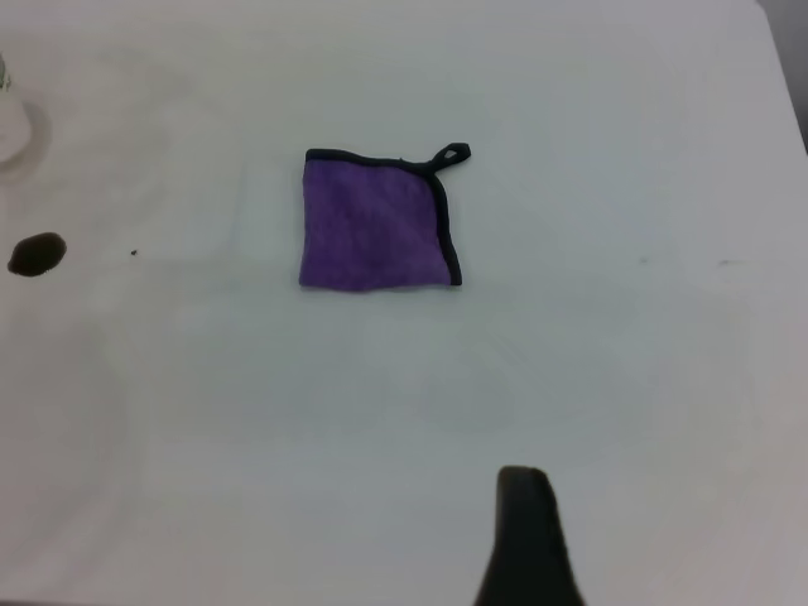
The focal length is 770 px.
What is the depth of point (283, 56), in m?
0.67
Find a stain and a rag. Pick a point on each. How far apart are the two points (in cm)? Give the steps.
Stain: pixel (35, 254), depth: about 56.2 cm
Rag: pixel (373, 227), depth: about 56.6 cm
Difference across the image: about 24.5 cm
Depth difference = 56.6 - 56.2 = 0.4 cm
Straight-line distance = sqrt(difference across the image^2 + depth difference^2) = sqrt(24.5^2 + 0.4^2) = 24.5 cm
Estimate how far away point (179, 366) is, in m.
0.52
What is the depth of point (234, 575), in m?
0.45
